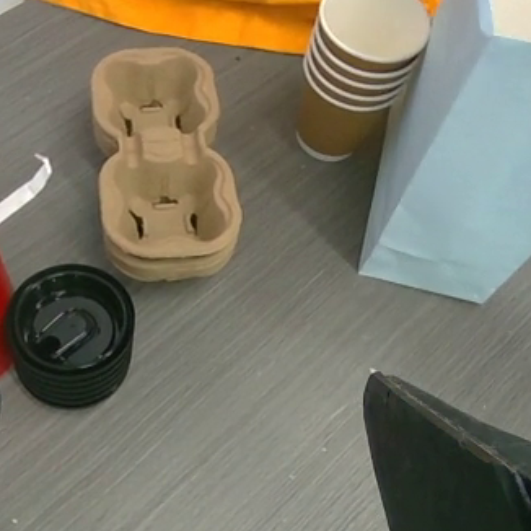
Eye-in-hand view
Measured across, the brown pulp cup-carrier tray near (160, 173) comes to ten centimetres.
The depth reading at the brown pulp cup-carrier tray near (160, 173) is fifty-two centimetres.
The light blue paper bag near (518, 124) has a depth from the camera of thirty-seven centimetres.
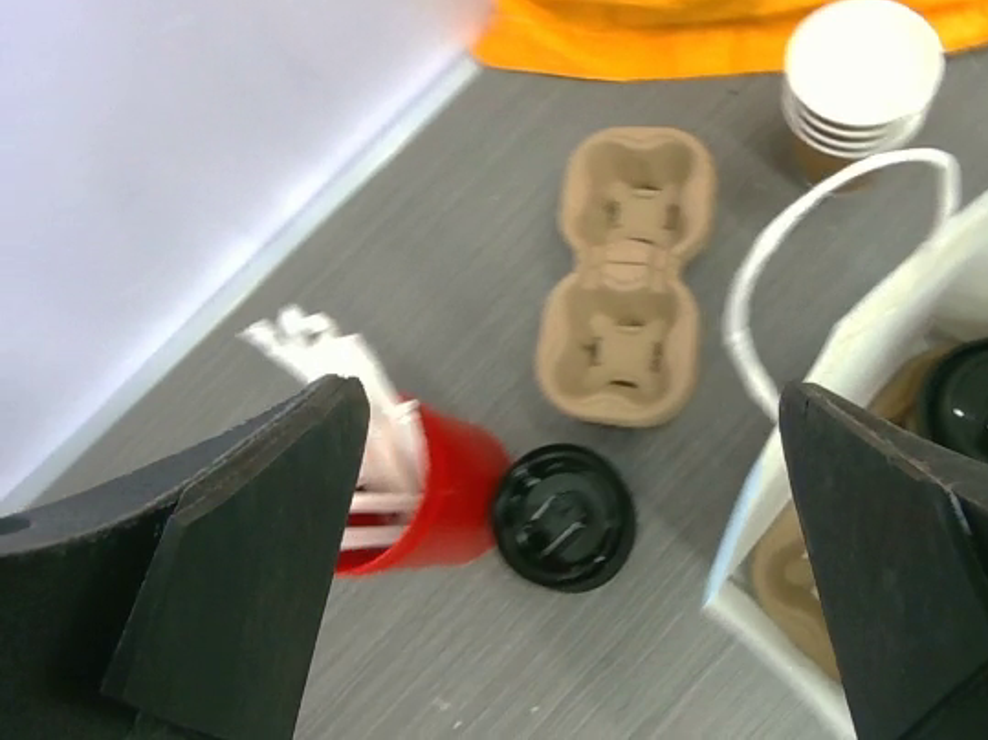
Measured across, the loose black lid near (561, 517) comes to nine centimetres.
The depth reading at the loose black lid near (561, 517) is forty-six centimetres.
